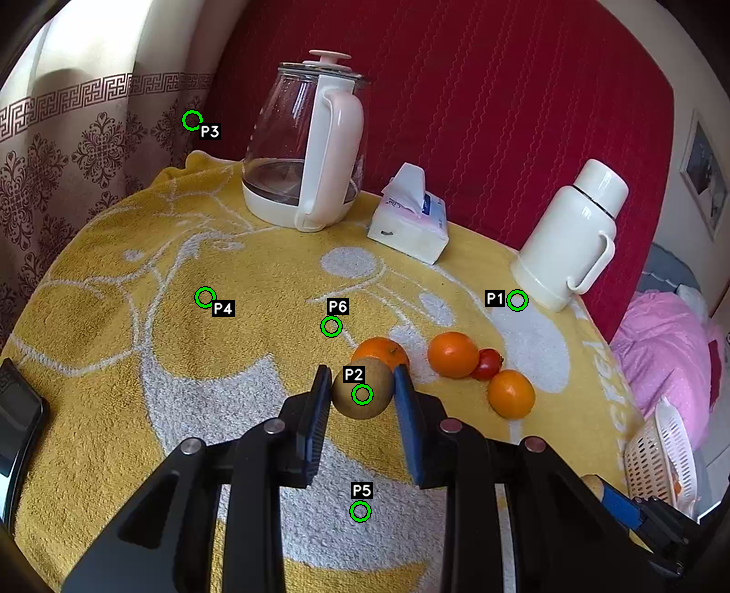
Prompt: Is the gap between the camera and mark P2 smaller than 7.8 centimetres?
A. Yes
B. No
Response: B. No

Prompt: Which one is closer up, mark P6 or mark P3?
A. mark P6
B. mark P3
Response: A. mark P6

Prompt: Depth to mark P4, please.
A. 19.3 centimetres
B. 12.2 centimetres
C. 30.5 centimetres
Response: A. 19.3 centimetres

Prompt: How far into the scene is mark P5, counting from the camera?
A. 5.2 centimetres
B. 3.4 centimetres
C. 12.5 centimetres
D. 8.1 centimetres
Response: C. 12.5 centimetres

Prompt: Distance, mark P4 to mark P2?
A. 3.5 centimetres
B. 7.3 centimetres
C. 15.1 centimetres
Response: C. 15.1 centimetres

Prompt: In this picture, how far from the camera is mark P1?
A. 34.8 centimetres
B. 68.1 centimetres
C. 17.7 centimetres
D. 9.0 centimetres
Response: A. 34.8 centimetres

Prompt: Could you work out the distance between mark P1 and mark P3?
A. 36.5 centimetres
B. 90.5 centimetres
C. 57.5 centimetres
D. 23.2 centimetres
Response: B. 90.5 centimetres

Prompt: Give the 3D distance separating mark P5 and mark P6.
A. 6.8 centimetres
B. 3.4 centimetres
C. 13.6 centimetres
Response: C. 13.6 centimetres

